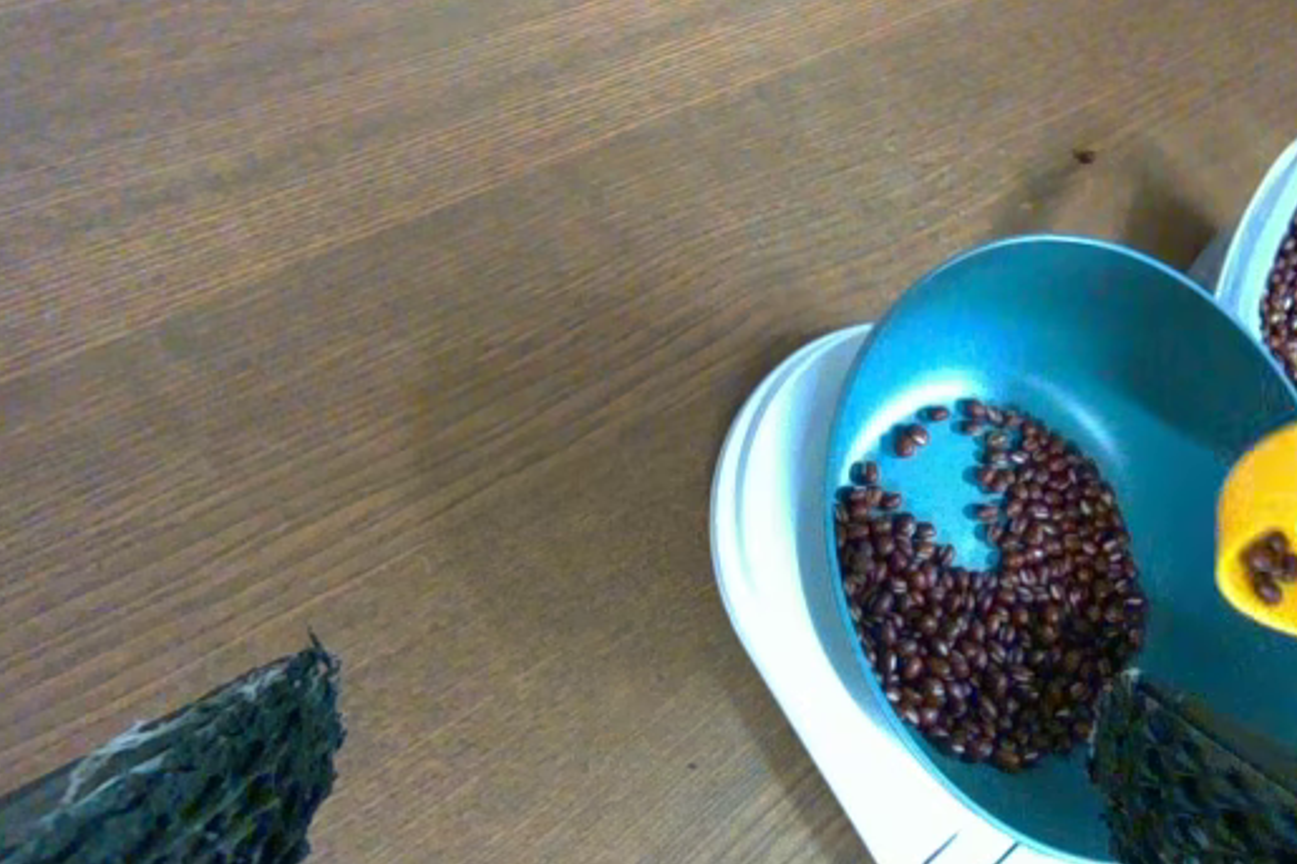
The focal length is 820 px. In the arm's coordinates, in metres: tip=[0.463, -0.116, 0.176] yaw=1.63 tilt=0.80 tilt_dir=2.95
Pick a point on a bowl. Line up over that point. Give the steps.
Bowl: pixel (1109, 374)
Where the gripper would land: (588, 692)
Error right in the image ~ 0.166 m
Error up in the image ~ 0.105 m
Image right, in the arm's axes = (cos(yaw), sin(yaw)) = (cos(1.63), sin(1.63)) = (-0.059, 0.998)
Image up, in the arm's axes = (-sin(yaw), cos(yaw)) = (-0.998, -0.059)
Move = error right * image right + error up * image up = 0.166 * (-0.059, 0.998) + 0.105 * (-0.998, -0.059) = (-0.115, 0.159) m
Target = tip + move = (0.463, -0.116) + (-0.115, 0.159) = (0.348, 0.043) m
Distance to move = sqrt((-0.115)**2 + 0.159**2) = 0.196 m
Lined up before the move (within 0.02 m)? 0.196 >= 0.02, so no
